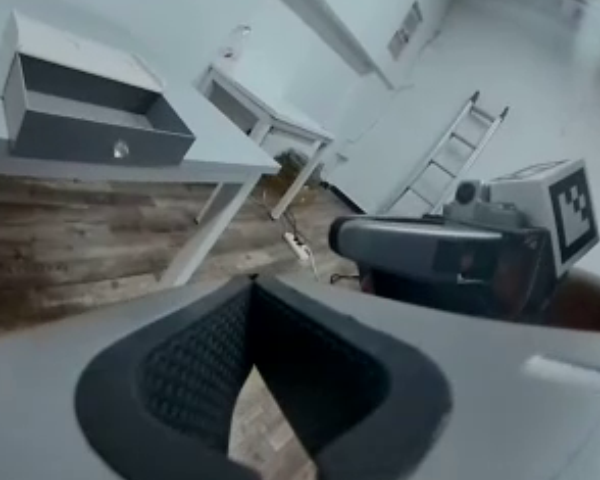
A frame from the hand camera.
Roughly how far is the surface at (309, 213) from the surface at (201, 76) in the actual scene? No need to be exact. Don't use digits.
One hundred sixty-two centimetres
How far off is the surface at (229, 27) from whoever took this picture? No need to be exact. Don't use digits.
One hundred thirty-eight centimetres
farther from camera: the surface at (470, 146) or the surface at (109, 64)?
The surface at (470, 146)
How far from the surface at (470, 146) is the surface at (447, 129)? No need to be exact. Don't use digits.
Thirty-two centimetres
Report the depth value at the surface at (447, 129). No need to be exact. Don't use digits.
Three hundred eleven centimetres
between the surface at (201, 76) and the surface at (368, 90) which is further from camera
The surface at (368, 90)
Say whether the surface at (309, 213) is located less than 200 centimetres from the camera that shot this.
Nope
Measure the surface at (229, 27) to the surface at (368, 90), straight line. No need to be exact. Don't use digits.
Two hundred centimetres
